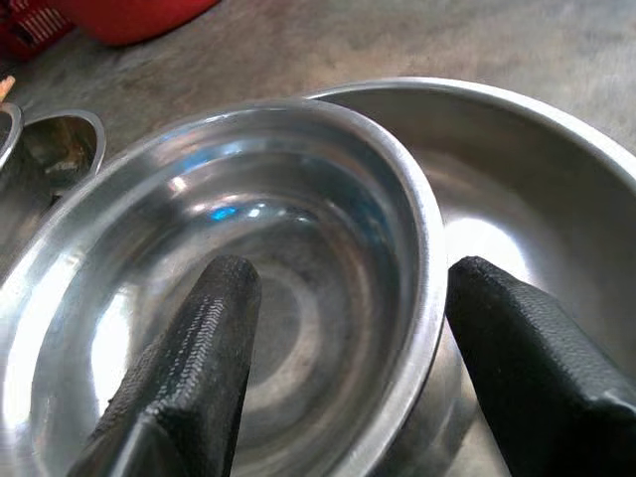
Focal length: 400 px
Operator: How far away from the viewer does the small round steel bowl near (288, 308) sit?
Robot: 14.0 cm
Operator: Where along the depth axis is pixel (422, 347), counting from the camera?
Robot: 7.4 cm
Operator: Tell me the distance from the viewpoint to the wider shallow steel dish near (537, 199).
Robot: 12.9 cm
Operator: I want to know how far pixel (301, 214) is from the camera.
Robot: 15.5 cm
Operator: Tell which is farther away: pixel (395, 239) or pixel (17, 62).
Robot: pixel (17, 62)
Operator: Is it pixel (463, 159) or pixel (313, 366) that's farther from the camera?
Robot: pixel (463, 159)
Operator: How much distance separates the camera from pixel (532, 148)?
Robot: 13.0 cm
